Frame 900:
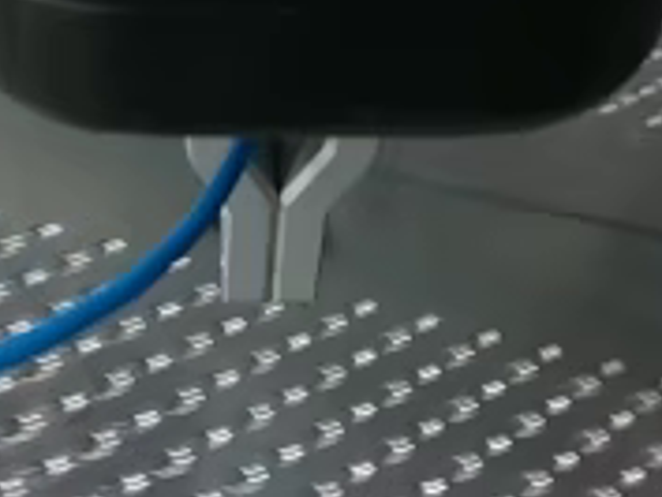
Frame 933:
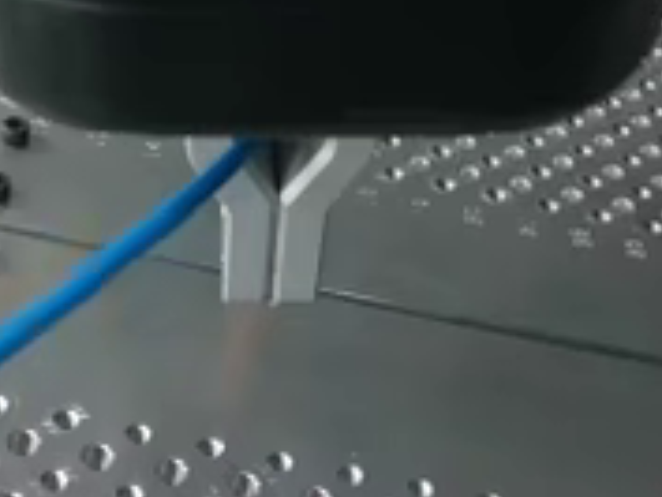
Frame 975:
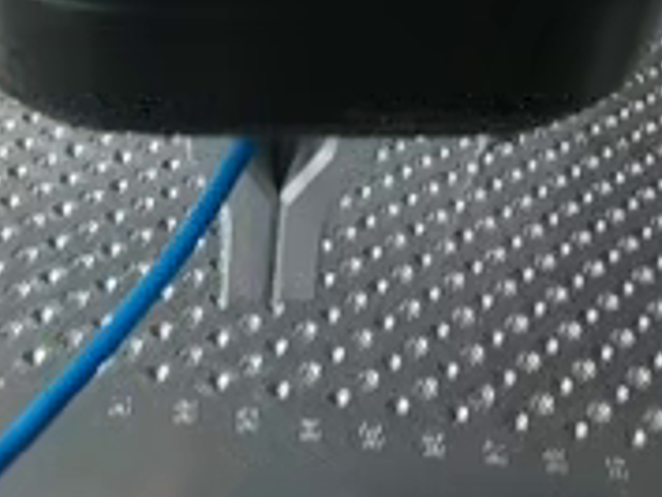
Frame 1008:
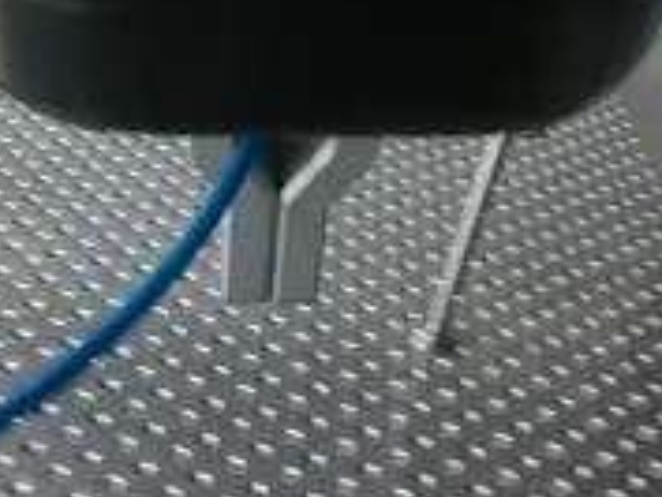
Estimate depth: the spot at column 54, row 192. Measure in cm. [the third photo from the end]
Approximately 36.7 cm
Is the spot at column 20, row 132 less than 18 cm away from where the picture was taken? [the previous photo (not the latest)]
No
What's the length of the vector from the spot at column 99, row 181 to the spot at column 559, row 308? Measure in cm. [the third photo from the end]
Approximately 16.1 cm
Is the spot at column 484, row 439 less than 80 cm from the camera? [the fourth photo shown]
Yes
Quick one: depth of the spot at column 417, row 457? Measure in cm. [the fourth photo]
Approximately 43.1 cm
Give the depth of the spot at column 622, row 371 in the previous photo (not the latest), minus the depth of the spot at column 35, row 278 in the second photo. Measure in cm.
8.3 cm
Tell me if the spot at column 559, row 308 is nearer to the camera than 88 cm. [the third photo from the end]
Yes
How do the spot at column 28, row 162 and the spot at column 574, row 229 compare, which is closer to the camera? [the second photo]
The spot at column 28, row 162
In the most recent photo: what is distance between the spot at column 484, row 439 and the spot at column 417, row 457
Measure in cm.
Approximately 3.2 cm
